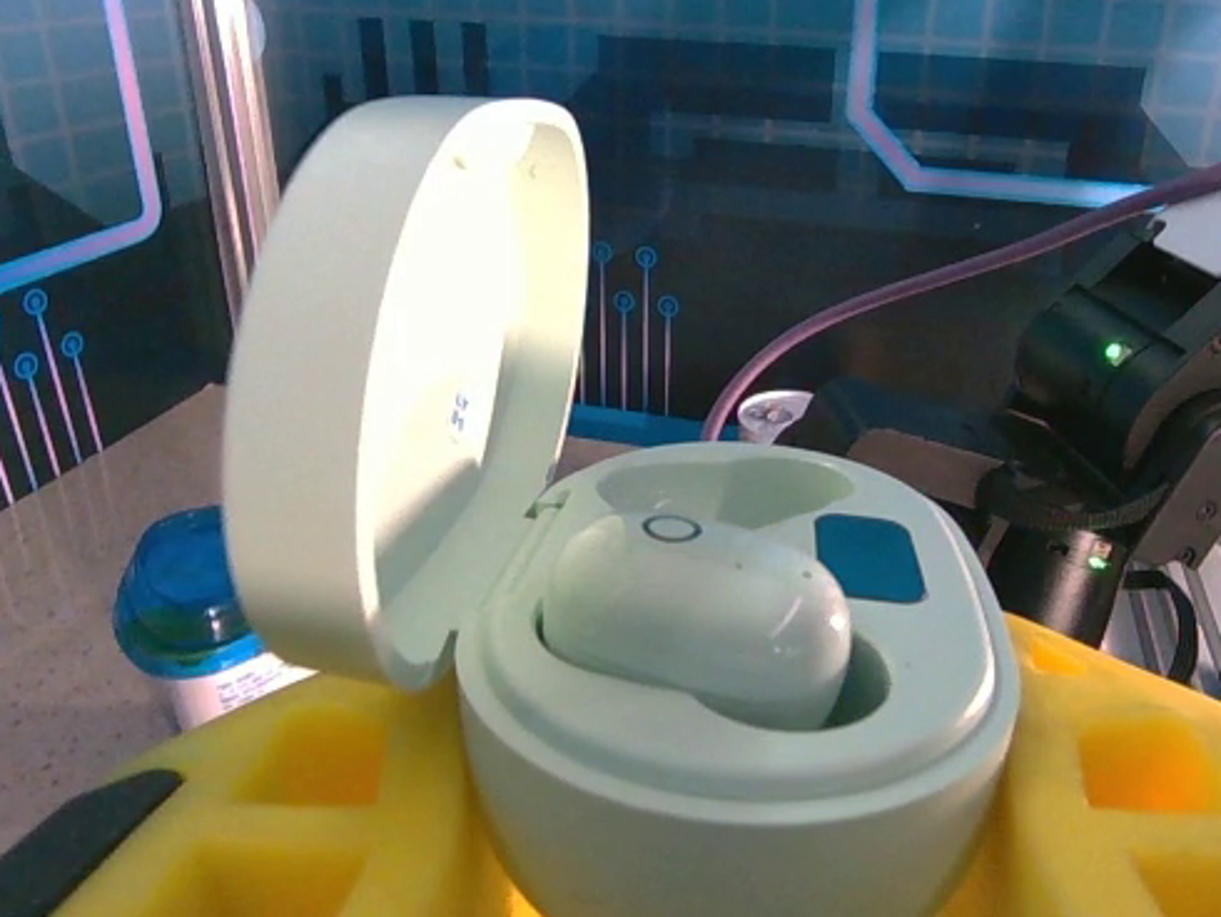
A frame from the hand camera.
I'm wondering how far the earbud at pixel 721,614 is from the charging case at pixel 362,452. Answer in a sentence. The charging case at pixel 362,452 and the earbud at pixel 721,614 sit about 25 millimetres from each other.
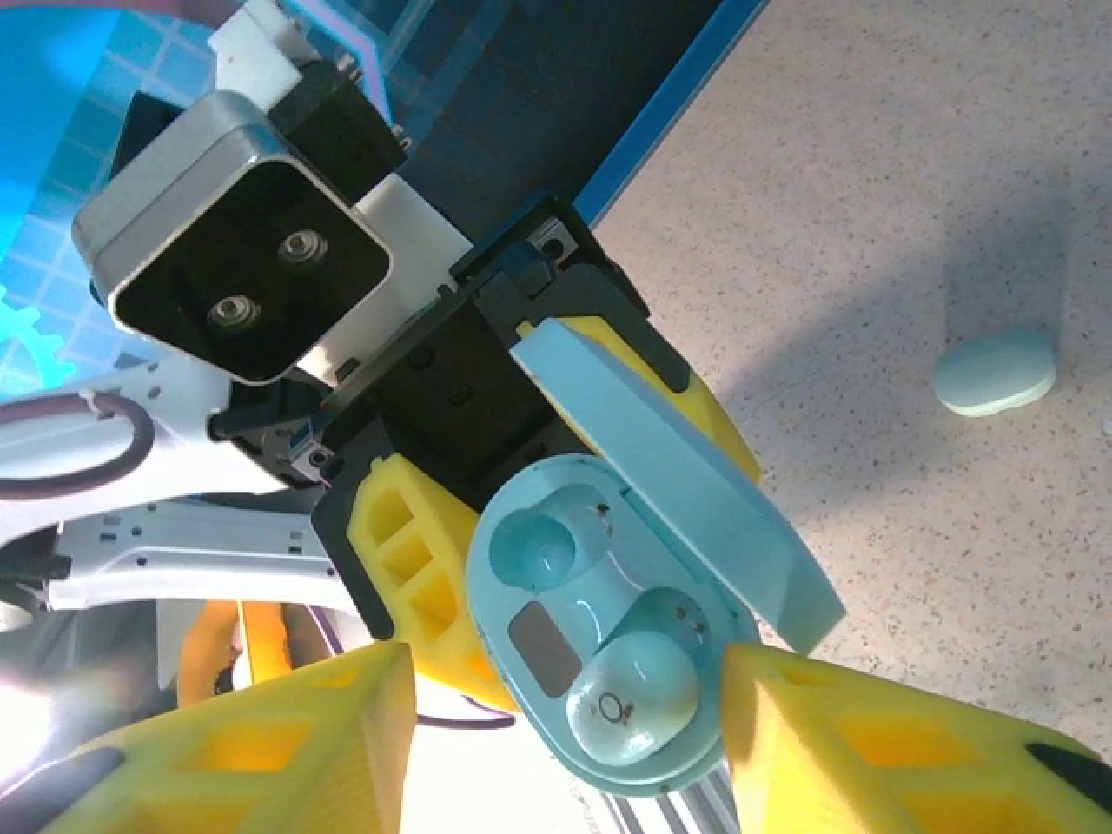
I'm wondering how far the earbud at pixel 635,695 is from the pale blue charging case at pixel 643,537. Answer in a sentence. The pale blue charging case at pixel 643,537 and the earbud at pixel 635,695 sit about 25 millimetres from each other.
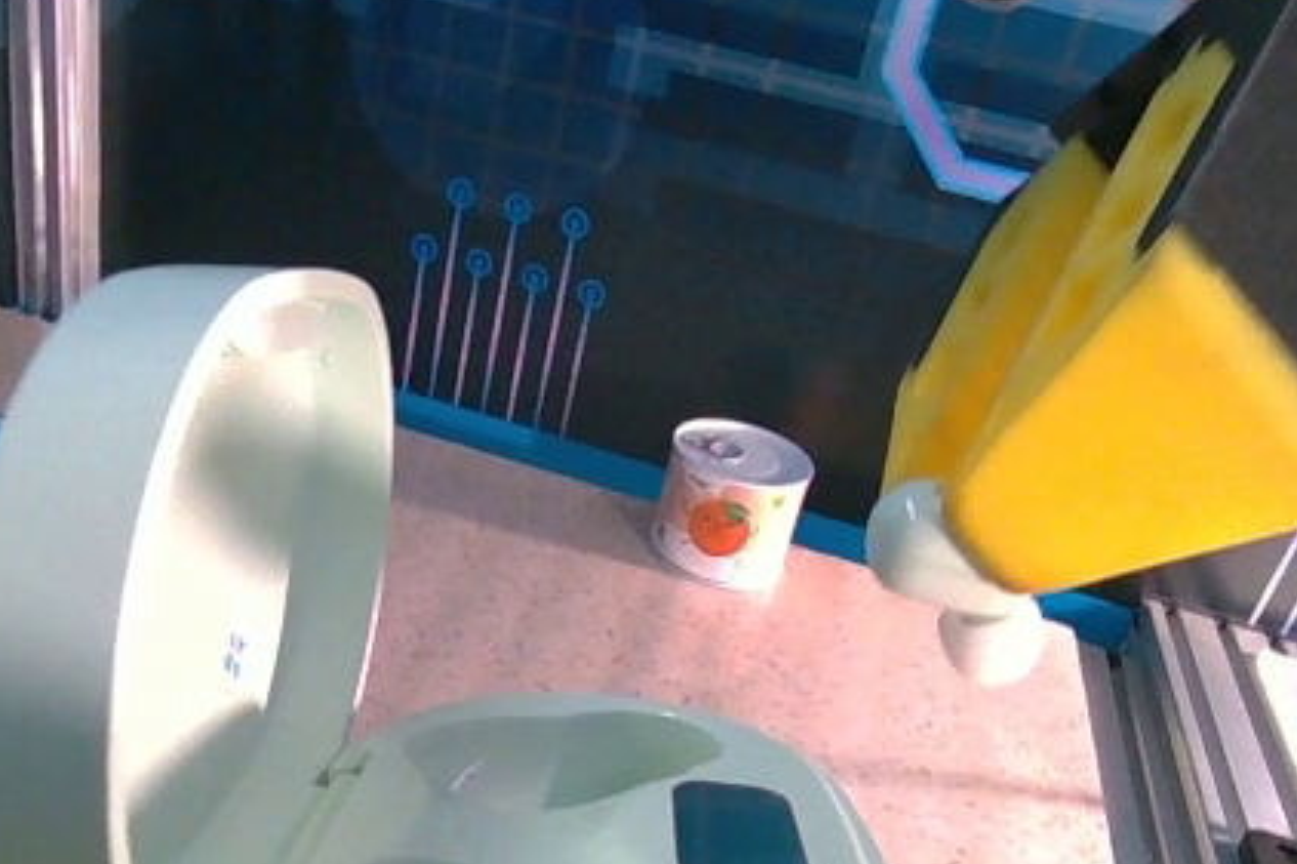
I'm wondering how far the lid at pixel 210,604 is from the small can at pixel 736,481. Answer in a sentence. The small can at pixel 736,481 and the lid at pixel 210,604 sit about 534 millimetres from each other.
